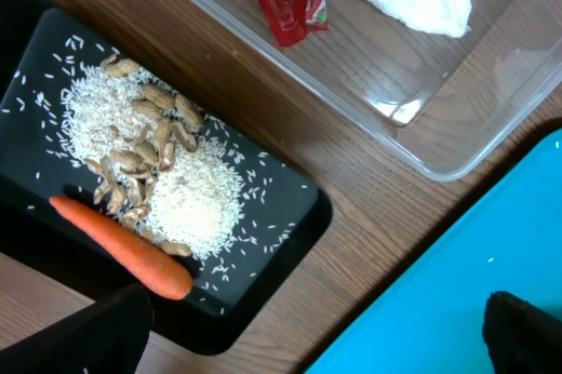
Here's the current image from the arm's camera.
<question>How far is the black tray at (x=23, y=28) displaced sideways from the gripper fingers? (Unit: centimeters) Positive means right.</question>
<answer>-21.2</answer>
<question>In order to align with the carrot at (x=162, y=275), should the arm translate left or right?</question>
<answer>left</answer>
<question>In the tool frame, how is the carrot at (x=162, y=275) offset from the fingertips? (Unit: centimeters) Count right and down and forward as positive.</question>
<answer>(-13.2, 13.1, 16.0)</answer>
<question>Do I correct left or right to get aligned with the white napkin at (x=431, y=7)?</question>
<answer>right</answer>
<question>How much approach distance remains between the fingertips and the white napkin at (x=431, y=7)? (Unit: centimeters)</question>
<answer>20.6</answer>
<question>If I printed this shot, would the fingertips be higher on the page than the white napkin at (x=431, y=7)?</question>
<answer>no</answer>
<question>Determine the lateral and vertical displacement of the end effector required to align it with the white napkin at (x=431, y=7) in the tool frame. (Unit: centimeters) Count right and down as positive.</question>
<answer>(8.0, -7.3)</answer>
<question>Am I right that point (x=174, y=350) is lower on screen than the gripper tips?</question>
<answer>yes</answer>
